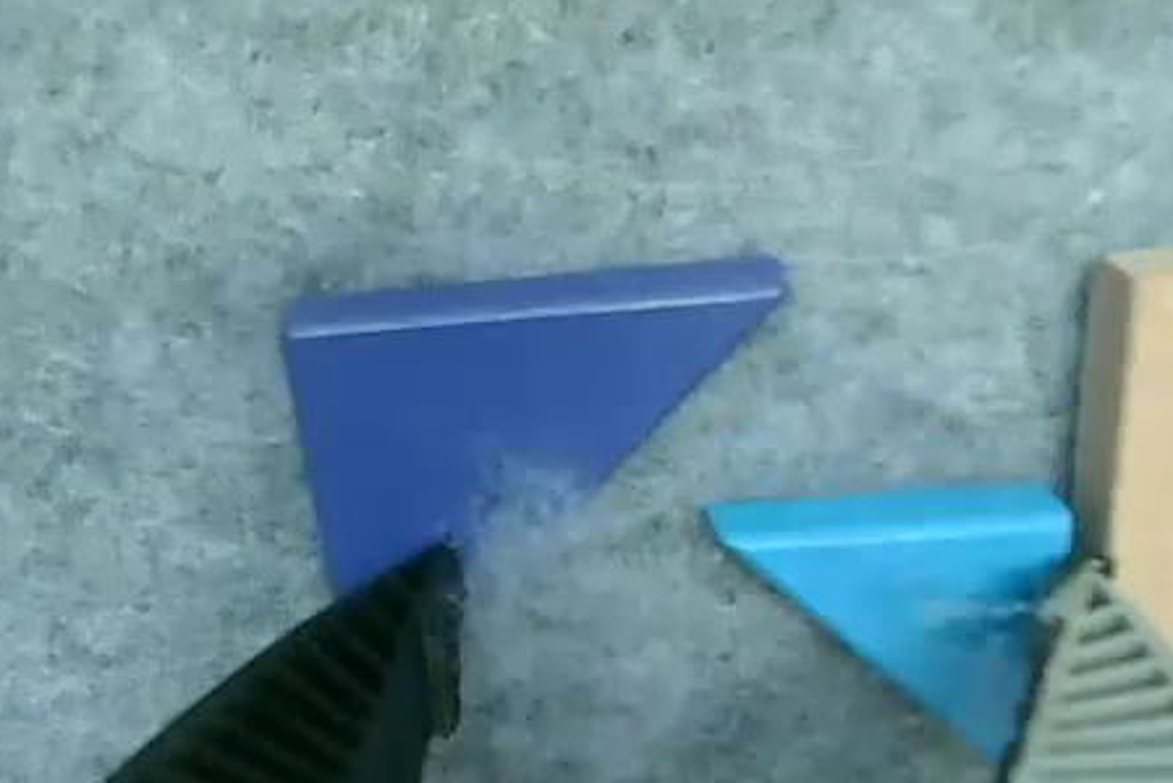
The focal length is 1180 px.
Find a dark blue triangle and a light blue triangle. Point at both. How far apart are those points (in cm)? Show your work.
Dark blue triangle: at (477, 391), depth ~ 11.6 cm
Light blue triangle: at (912, 577), depth ~ 11.7 cm
Gap across the image ~ 4.7 cm
Depth gap = 11.7 - 11.6 = 0.1 cm
Total distance = sqrt(gap across the image**2 + depth gap**2) = sqrt(4.7**2 + 0.1**2) = 4.7 cm
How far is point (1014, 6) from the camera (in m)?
0.106
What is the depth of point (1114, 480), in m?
0.112
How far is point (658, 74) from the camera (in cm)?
10.9
